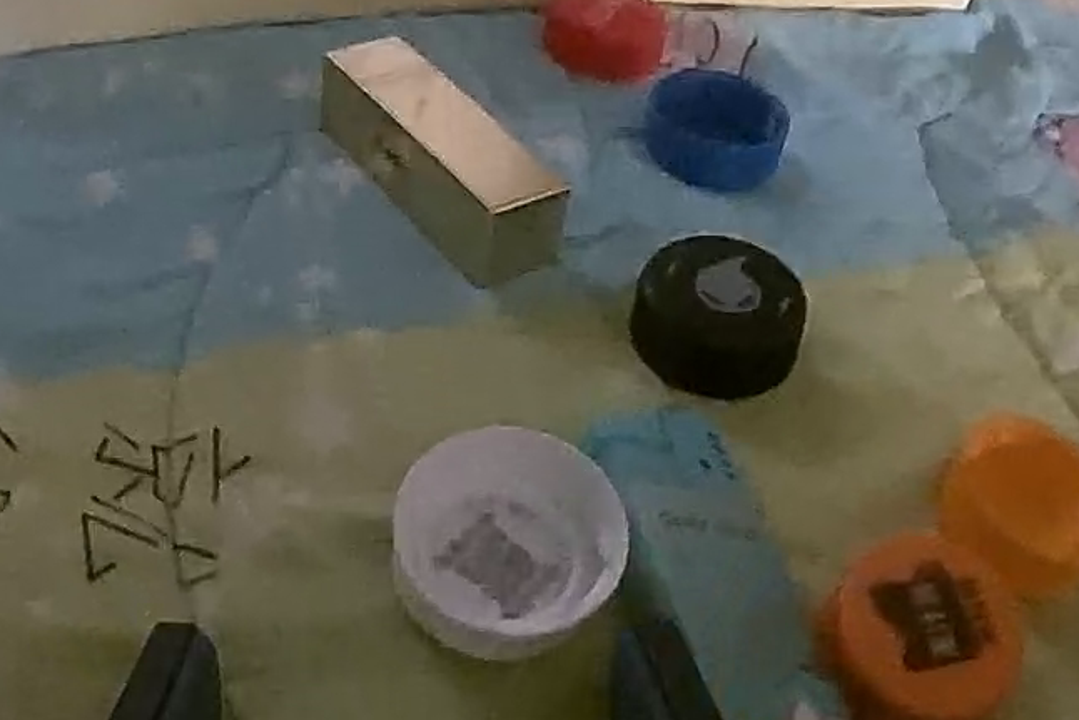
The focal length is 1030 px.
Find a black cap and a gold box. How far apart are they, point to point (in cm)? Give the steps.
Black cap: at (714, 324), depth ≈ 16.2 cm
Gold box: at (481, 197), depth ≈ 17.5 cm
Offset in the image plane ≈ 4.3 cm
Depth offset = 17.5 - 16.2 = 1.3 cm
Distance = sqrt(offset in the image plane^2 + depth offset^2) = sqrt(4.3^2 + 1.3^2) = 4.5 cm
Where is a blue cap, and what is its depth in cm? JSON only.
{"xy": [714, 129], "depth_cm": 21.2}
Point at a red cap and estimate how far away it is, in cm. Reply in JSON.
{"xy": [602, 30], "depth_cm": 23.1}
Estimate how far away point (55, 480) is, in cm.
14.6
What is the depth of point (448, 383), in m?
0.166
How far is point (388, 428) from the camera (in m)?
0.158
